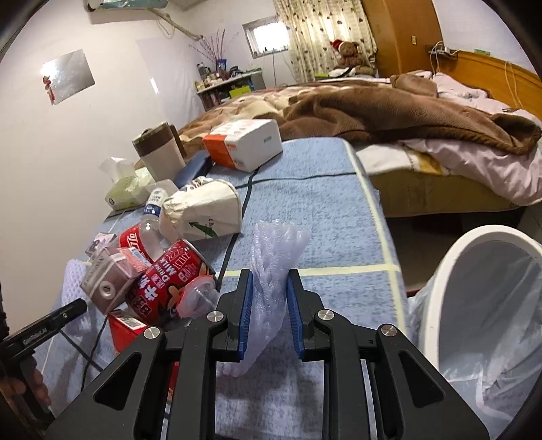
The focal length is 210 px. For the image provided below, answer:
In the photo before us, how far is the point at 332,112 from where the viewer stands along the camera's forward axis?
1.803ft

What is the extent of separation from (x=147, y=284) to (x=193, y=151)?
2.155 feet

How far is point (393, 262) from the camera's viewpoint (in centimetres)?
15.9

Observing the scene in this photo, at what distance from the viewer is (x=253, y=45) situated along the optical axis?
1854 mm

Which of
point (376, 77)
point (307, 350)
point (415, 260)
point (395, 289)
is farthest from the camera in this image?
point (376, 77)

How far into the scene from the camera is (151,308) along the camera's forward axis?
0.143 m

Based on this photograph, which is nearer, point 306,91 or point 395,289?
point 395,289

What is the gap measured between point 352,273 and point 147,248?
0.693ft

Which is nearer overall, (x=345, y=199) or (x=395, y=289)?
(x=395, y=289)

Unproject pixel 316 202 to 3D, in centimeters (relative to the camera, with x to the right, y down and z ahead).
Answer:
(6.1, -2.7, 24.2)

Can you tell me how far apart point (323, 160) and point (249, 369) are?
294mm

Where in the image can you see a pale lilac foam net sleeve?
[274, 271]

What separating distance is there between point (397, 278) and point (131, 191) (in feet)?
1.545

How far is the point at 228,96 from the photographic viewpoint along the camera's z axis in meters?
2.123

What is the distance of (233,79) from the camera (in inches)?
74.27

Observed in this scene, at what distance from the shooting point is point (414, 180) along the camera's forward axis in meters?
0.441

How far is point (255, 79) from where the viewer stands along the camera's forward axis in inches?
78.21

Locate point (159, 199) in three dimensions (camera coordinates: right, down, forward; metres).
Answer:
(-0.158, -0.037, 0.281)
